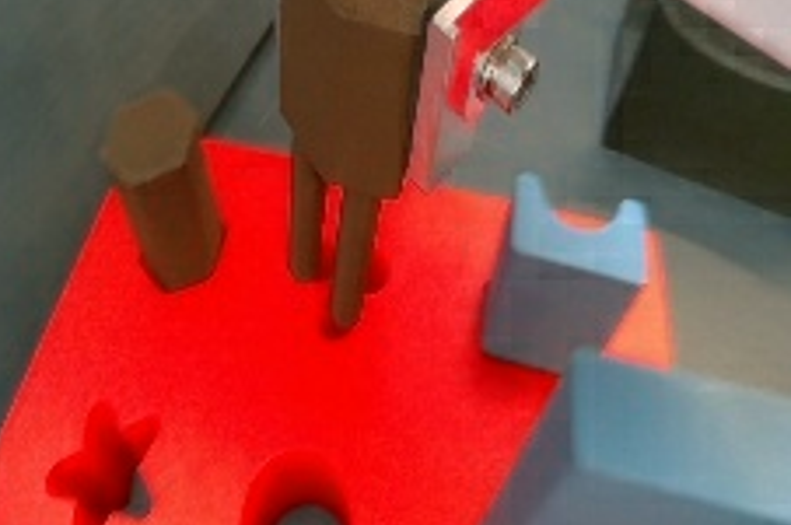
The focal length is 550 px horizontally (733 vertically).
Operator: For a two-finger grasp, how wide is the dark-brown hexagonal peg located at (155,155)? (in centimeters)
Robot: 2.9 centimeters
